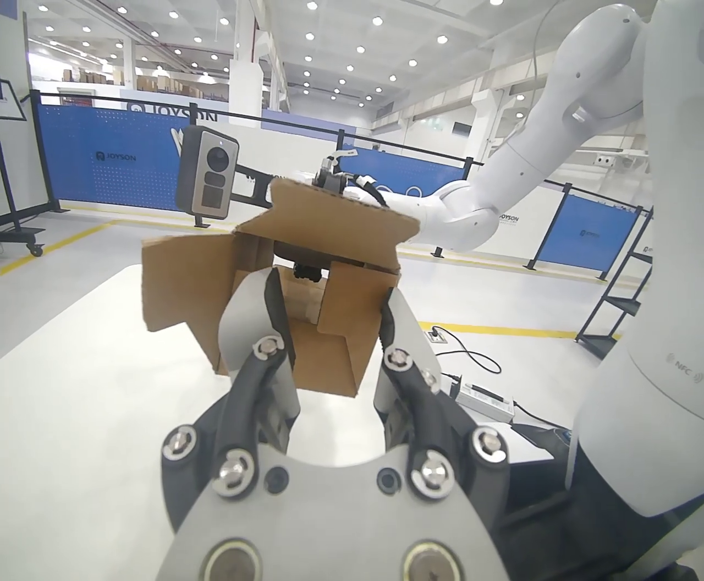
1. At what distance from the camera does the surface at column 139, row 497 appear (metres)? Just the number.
0.228
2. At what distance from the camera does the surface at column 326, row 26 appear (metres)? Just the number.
4.387
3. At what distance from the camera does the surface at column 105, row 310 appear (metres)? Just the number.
0.452
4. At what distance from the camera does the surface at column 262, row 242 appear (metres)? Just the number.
0.128
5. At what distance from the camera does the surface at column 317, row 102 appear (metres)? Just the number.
6.257
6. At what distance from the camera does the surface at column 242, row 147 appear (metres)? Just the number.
2.568
